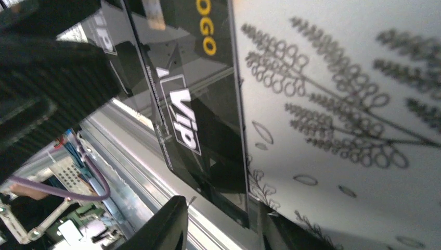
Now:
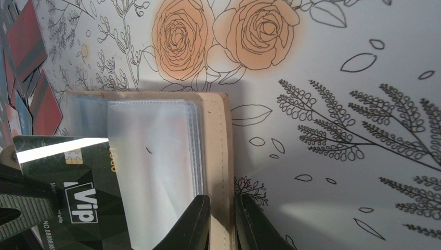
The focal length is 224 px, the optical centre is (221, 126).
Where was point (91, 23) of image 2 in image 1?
out of view
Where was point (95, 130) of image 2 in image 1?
out of view
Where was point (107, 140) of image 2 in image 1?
out of view
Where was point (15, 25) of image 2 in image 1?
out of view
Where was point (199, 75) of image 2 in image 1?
out of view
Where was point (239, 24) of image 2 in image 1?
out of view
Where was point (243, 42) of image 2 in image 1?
out of view
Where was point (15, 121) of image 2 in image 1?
out of view
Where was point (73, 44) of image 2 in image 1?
out of view
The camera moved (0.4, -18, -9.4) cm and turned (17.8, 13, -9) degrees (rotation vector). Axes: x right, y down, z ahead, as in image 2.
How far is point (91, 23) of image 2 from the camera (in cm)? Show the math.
Match in image 1: out of view, so can't triangulate
Depth ≈ 14.6 cm
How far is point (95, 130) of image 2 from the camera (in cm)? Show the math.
Match in image 1: out of view, so can't triangulate
Depth ≈ 14.6 cm
